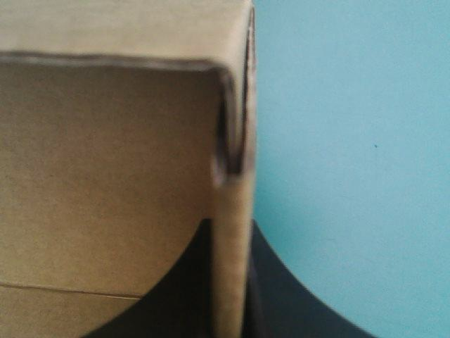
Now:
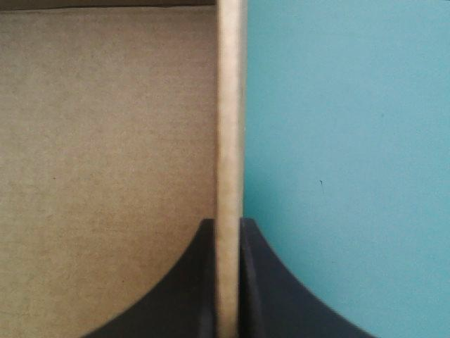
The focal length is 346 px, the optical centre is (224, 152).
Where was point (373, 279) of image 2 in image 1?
[412, 290]
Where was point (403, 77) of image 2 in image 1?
out of view
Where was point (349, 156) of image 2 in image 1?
[418, 113]
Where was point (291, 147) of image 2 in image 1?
[335, 83]
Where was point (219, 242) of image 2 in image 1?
moved
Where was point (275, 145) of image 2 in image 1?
[311, 76]
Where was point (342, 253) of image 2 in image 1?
[377, 250]
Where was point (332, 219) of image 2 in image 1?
[374, 200]
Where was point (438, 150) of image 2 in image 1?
out of view
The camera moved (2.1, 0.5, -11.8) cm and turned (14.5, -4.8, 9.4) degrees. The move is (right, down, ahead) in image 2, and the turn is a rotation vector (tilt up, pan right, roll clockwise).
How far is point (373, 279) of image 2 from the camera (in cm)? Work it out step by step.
Same point in image 1: (412, 290)
Lens distortion: small
Corrected for the turn = (412, 290) rotated by (-14.5, 4.8, -9.4) degrees = (515, 373)
Shift in x = 515 - 373 = 142 px
Pixels from centre = 515 - 224 = 291 px
Depth = (focal length · move right - pixels from centre · move ahead) / shift = (346 · 2.1 - 291 · (-11.8)) / 142 = (726.6 - (-3433.8)) / 142 = 4160.4 / 142 = 29.3 cm
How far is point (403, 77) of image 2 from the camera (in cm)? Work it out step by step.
Same point in image 1: out of view, so can't triangulate
Estimated depth ≈ 34.3 cm
